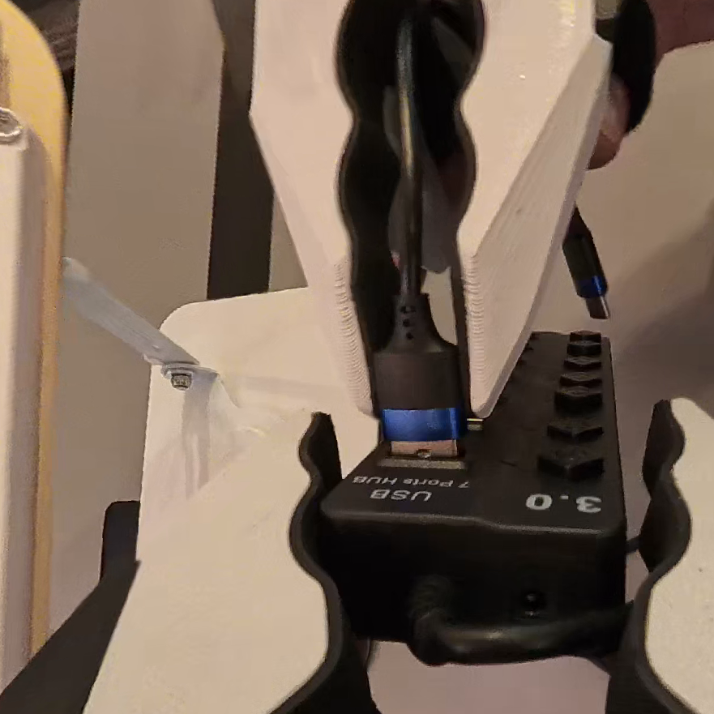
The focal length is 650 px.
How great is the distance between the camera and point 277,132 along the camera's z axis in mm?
132

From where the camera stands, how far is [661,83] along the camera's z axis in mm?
323

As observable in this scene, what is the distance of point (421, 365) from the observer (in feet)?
0.353

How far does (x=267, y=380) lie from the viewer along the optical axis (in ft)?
1.324

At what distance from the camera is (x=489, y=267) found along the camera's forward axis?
0.347ft

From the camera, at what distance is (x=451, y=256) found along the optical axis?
0.109 meters

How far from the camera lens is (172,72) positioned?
1.703 feet

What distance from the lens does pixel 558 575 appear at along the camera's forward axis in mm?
86

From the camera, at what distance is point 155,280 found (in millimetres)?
481
